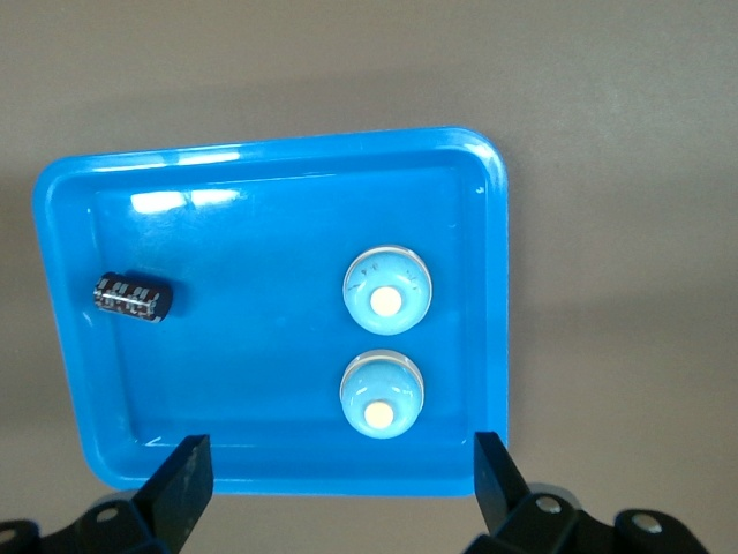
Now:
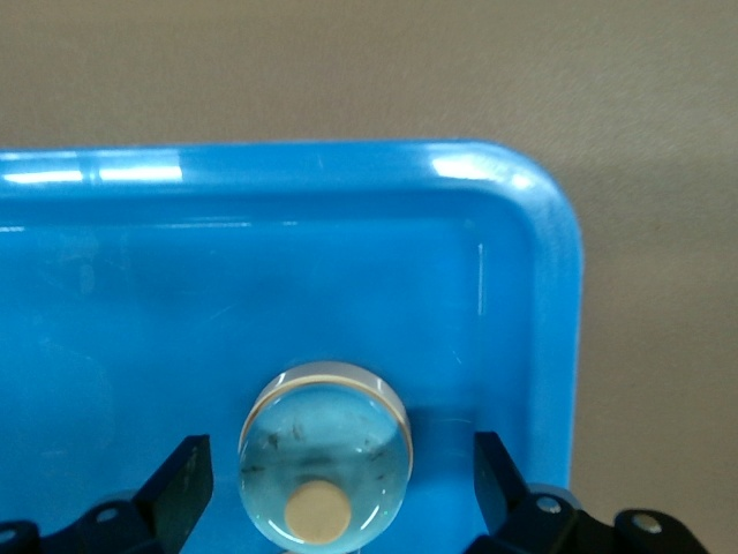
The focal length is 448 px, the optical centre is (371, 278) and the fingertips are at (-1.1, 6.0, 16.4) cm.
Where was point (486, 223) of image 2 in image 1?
[461, 168]
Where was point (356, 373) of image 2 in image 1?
[400, 247]
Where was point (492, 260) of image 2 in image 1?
[466, 188]
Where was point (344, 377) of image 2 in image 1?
[394, 248]
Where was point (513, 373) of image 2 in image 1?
[477, 242]
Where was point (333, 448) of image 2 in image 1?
[392, 272]
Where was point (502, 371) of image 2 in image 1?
[473, 243]
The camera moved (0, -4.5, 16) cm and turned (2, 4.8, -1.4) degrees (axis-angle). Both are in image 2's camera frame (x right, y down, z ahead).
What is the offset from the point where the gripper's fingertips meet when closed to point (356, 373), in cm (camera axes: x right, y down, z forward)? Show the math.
Match in image 1: (400, 247)
Lens distortion: small
Corrected for the turn = (400, 247) rotated by (-2, -4.8, 1.4) degrees = (363, 263)
Shift in y = 263 − 373 = -110 px
Pixels from centre = 263 − 278 = -15 px
Depth = (focal length × move down − pixels from centre × move ahead) ÷ shift = (448 × (-4.5) − (-15) × 16) ÷ (-110) = (-2016 − (-240)) ÷ (-110) = -1776 ÷ (-110) = 16.1 cm
Right of the camera = (x − centre x) × depth ÷ focal length = (356 − 371) × 16.1 ÷ 448 = -0.5 cm
Down from the camera = (y − centre y) × depth ÷ focal length = (373 − 278) × 16.1 ÷ 448 = 3.4 cm
Offset = (right, down, depth) − fingertips = (-0.5, 3.4, 16.1) − (-1.1, 6.0, 16.4) = (0.6, -2.6, -0.3) cm
Between the fingers? no
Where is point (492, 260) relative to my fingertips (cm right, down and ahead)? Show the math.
Match in image 1: (466, 188)
Lens distortion: small
Corrected for the turn = (466, 188) rotated by (-2, -4.8, 1.4) degrees = (429, 207)
Shift in x = 429 − 492 = -63 px
Pixels from centre = 429 − 371 = 58 px
Depth = (focal length × move right − pixels from centre × move ahead) ÷ shift = (448 × 0 − 58 × 16) ÷ (-63) = (0 − 928) ÷ (-63) = -928 ÷ (-63) = 14.7 cm
Right of the camera = (x − centre x) × depth ÷ focal length = (492 − 371) × 14.7 ÷ 448 = 4.0 cm
Down from the camera = (y − centre y) × depth ÷ focal length = (260 − 278) × 14.7 ÷ 448 = -0.6 cm
Offset = (right, down, depth) − fingertips = (4.0, -0.6, 14.7) − (-1.1, 6.0, 16.4) = (5.1, -6.6, -1.7) cm
Between the fingers? no
